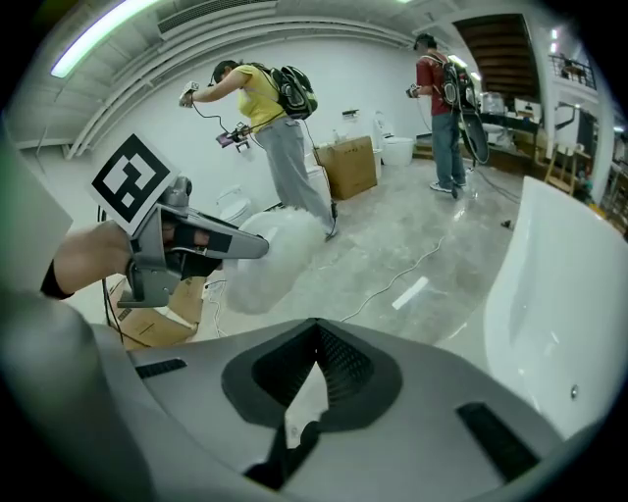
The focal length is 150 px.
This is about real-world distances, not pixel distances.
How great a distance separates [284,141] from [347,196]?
1058 mm

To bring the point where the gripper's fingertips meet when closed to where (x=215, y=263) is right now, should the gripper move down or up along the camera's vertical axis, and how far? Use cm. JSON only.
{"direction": "up", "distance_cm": 3.6}

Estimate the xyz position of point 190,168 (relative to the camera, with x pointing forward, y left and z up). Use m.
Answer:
(1.423, 1.587, 1.051)

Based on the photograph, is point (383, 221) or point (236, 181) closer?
point (383, 221)

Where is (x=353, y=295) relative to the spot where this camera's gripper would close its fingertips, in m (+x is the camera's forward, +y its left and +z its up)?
(0.657, -0.214, -0.190)

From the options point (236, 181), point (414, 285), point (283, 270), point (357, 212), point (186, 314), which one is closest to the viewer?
point (283, 270)

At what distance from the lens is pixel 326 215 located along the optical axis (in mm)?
1141

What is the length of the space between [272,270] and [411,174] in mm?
2305

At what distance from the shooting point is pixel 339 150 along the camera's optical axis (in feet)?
4.446

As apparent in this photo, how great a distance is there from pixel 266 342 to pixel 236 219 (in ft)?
4.841

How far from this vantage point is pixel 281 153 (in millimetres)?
827

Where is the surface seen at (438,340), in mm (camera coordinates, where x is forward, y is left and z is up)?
(449, -505, -372)

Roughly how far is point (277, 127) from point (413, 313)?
4.070 ft

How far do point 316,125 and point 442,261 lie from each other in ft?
7.187

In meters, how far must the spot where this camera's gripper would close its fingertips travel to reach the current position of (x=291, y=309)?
0.781

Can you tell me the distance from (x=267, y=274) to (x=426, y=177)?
215.5 cm

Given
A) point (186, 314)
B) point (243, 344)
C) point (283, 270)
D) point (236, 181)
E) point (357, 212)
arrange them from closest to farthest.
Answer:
point (243, 344) < point (283, 270) < point (186, 314) < point (357, 212) < point (236, 181)

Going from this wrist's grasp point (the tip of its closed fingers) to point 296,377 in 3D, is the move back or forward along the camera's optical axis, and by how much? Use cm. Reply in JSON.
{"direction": "back", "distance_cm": 2.6}

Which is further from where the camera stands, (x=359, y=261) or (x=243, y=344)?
(x=359, y=261)

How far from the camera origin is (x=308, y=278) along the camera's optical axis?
0.957 metres

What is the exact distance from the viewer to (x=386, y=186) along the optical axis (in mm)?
1608

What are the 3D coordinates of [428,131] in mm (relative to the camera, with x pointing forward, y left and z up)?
(2363, -2600, 2727)

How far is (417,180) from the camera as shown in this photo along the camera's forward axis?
58.77 inches

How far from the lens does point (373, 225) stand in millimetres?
1150

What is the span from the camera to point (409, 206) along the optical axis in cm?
117.0

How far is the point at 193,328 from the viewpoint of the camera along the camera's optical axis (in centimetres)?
86.0
